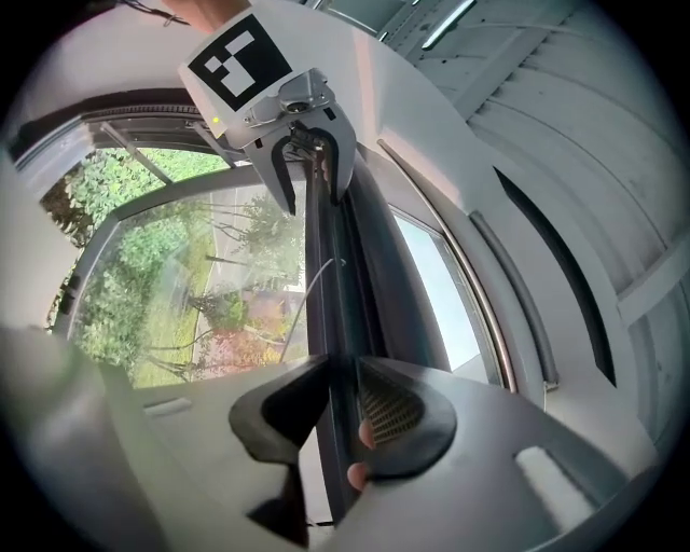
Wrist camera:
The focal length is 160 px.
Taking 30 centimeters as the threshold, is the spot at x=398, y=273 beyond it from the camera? No
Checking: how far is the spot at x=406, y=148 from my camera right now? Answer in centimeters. 37.4 centimeters
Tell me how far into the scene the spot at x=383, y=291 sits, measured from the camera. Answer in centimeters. 13.7 centimeters
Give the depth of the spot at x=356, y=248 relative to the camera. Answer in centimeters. 15.7 centimeters
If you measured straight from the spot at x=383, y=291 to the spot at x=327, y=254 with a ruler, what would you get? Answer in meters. 0.060 meters
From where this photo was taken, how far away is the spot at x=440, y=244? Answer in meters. 0.704 meters
